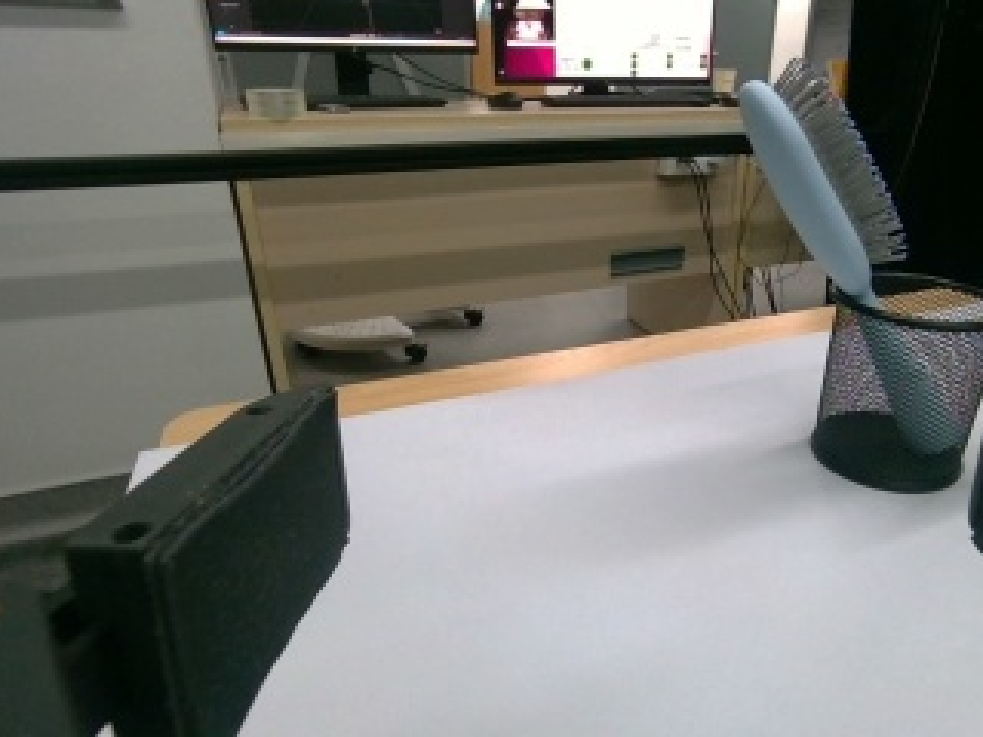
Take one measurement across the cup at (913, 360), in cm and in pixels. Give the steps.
Real span: about 12.2 cm
Edge pixels: (895, 488), (925, 278)
Apparent span = sqrt((925 - 895)^2 + (488 - 278)^2) = 212 px
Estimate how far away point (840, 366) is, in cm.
35.9
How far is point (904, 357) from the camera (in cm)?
32.9
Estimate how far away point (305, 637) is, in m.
0.26
